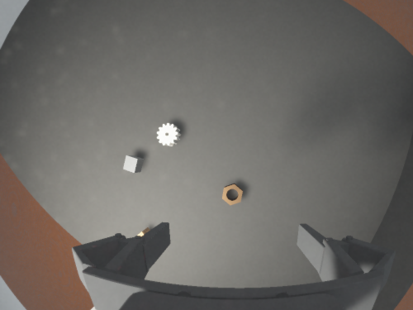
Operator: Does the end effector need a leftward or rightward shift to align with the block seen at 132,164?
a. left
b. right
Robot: a. left
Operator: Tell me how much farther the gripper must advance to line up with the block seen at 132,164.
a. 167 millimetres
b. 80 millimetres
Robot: a. 167 millimetres
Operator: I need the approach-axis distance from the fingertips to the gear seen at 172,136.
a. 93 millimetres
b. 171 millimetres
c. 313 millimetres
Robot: b. 171 millimetres
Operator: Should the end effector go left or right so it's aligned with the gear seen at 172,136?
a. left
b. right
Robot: a. left
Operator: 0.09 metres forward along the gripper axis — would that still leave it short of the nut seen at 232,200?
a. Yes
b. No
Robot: a. Yes
